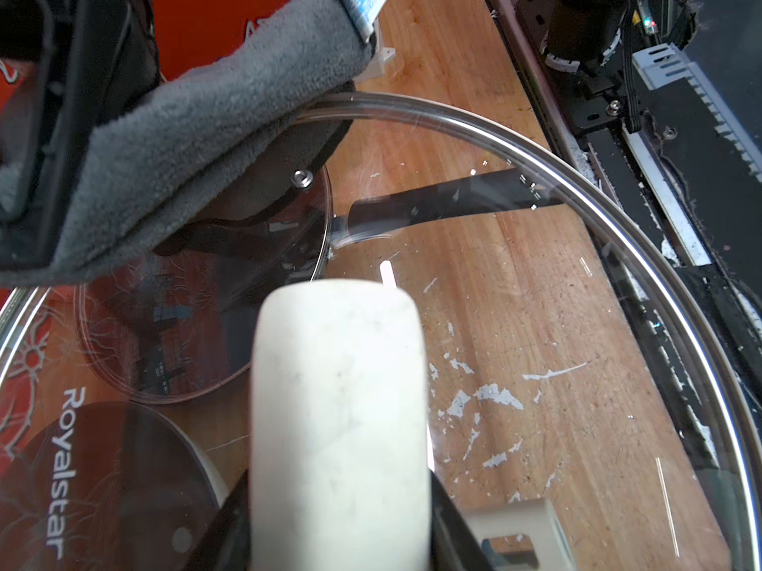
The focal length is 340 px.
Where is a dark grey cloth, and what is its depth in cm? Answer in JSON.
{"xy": [170, 154], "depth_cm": 10.2}
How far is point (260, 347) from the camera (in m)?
0.080
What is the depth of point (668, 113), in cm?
32.3
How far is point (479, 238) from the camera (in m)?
0.341
